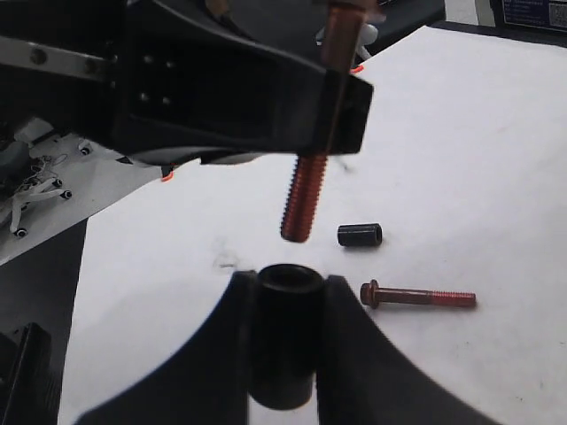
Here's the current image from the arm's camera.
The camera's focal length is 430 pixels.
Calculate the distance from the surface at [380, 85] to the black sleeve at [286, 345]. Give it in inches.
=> Roughly 20.5 inches.
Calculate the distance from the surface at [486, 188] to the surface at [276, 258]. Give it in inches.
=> Roughly 7.3 inches.
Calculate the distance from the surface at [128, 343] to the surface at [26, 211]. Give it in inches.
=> Roughly 75.8 inches.
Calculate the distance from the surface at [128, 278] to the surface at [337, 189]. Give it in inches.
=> Roughly 9.5 inches.
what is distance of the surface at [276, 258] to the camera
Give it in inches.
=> Close to 15.4 inches.
